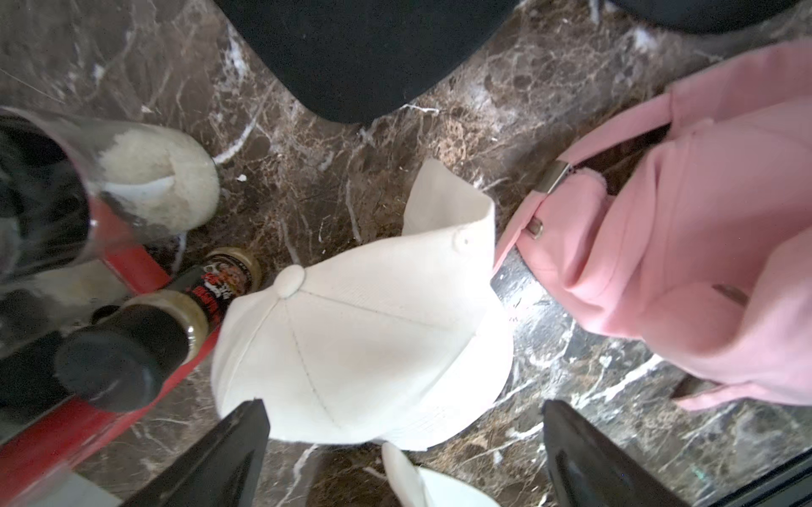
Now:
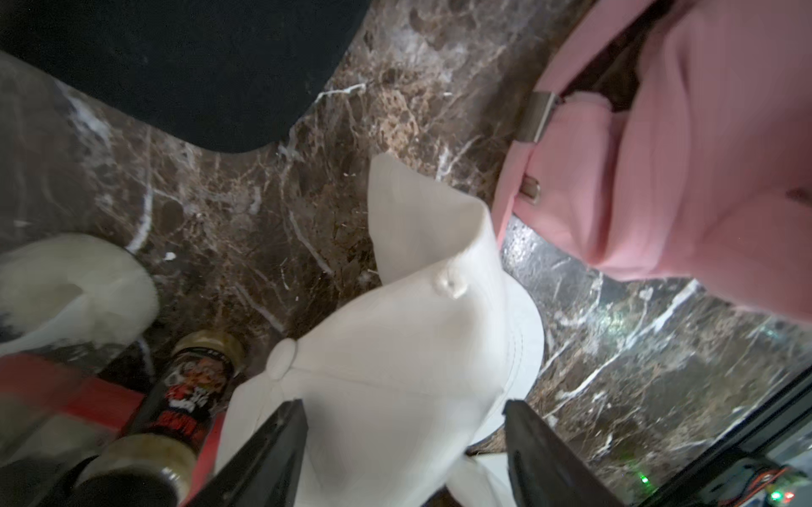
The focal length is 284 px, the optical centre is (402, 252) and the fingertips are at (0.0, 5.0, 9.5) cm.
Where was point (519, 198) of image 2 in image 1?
[524, 232]
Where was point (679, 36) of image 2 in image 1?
[657, 153]
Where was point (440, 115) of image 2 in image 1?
[484, 152]
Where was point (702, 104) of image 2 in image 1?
[664, 202]
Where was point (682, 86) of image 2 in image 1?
[654, 186]
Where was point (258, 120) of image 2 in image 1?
[356, 103]
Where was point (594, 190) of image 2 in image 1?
[580, 239]
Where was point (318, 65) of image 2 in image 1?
[419, 81]
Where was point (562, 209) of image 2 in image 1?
[554, 244]
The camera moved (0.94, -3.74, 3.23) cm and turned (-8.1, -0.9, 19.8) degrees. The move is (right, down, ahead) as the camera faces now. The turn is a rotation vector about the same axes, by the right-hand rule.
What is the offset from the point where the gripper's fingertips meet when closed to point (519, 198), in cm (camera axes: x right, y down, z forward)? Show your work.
In image 1: (524, 232)
Lens distortion: small
With the camera's turn undone = (524, 232) rotated by (8.1, 0.9, -19.8) degrees = (512, 149)
Disparity in y = 149 - 198 = -49 px
Pixels from centre = 149 - 252 = -103 px
Depth = (focal length · move down - pixels from centre · move ahead) / disparity = (284 · (-3.74) - (-103) · 3.23) / (-49) = (-1062.16 - (-332.69)) / (-49) = -729.47 / (-49) = 14.9 cm
Right of the camera ≈ 6.1 cm
Down from the camera ≈ -2.6 cm
Offset = (right, down, depth) - fingertips = (6.1, -2.6, 14.9) - (0.0, 5.0, 9.5) = (6.1, -7.6, 5.4) cm
Would closing now pinch that exact spot? no
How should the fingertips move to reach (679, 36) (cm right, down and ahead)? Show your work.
In image 1: (657, 153)
Lens distortion: small
With the camera's turn undone = (657, 153) rotated by (8.1, 0.9, -19.8) degrees = (627, 12)
Disparity in x = 627 - 679 = -52 px
Pixels from centre = 627 - 402 = 225 px
Depth = (focal length · move right - pixels from centre · move ahead) / disparity = (284 · 0.94 - 225 · 3.23) / (-52) = (266.96 - 726.75) / (-52) = -459.79 / (-52) = 8.8 cm
Right of the camera ≈ 8.7 cm
Down from the camera ≈ -6.3 cm
Offset = (right, down, depth) - fingertips = (8.7, -6.3, 8.8) - (0.0, 5.0, 9.5) = (8.7, -11.3, -0.7) cm
Would closing now pinch that exact spot? no
